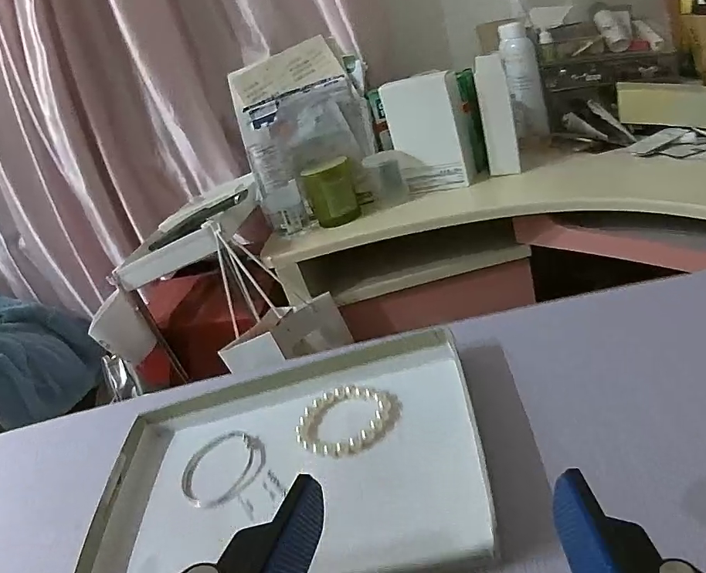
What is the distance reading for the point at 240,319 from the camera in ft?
2.45

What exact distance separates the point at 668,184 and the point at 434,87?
0.36 metres

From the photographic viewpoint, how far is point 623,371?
278 millimetres

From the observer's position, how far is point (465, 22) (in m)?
0.90

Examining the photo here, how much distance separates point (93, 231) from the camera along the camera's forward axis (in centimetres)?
107.5

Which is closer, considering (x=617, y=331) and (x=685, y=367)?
(x=685, y=367)

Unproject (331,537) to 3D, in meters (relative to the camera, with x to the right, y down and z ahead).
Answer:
(-0.017, 0.145, 0.251)

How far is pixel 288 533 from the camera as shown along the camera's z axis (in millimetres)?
89

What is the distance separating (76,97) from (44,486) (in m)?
0.87

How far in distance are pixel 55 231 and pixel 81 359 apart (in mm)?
345

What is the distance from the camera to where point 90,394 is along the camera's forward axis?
1.17m

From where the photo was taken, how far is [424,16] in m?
0.90

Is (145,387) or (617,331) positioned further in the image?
(145,387)

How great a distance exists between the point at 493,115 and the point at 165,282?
68.1 cm

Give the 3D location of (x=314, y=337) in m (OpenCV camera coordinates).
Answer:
(-0.059, 0.077, 0.726)

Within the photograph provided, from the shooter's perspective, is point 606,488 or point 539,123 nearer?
point 606,488

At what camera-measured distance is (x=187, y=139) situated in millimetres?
966

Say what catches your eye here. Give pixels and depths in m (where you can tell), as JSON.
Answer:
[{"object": "pearl bracelet", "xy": [350, 425]}, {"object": "curved cream desk", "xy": [673, 199], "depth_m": 0.503}, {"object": "silver bangle", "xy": [225, 469]}, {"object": "white tray", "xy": [441, 516], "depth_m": 0.238}]
